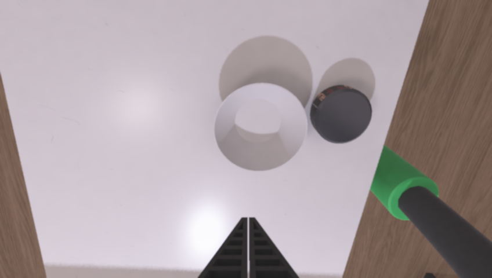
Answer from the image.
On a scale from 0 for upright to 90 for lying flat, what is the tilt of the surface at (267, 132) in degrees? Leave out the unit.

90

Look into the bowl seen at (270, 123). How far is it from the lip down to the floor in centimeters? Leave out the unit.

4

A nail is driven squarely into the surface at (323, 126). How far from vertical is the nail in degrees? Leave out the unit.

0

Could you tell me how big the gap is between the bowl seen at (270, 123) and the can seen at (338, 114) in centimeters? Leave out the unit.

2

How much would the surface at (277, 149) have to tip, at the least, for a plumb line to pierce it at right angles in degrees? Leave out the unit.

53

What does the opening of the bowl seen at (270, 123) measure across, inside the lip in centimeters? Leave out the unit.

13

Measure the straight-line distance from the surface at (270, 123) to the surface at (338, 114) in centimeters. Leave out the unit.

10

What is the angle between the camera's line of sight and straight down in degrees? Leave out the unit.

22

